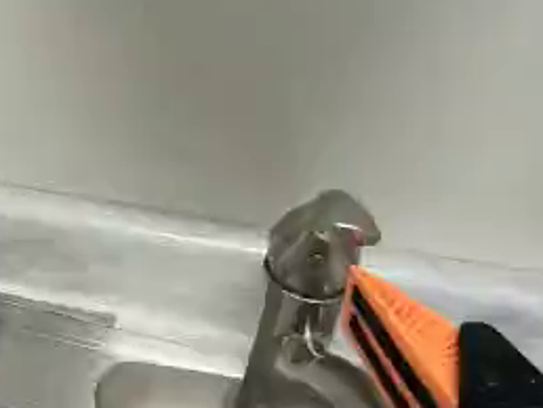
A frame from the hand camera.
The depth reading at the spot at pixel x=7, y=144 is 0.38 m.
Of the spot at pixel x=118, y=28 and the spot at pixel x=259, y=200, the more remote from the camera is the spot at pixel x=259, y=200.
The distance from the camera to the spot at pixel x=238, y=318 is 0.43 m.
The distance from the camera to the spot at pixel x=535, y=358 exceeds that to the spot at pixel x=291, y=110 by 0.08 m.
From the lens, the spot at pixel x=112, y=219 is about 0.40 m away.
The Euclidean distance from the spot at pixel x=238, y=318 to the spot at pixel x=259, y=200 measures 0.11 m.
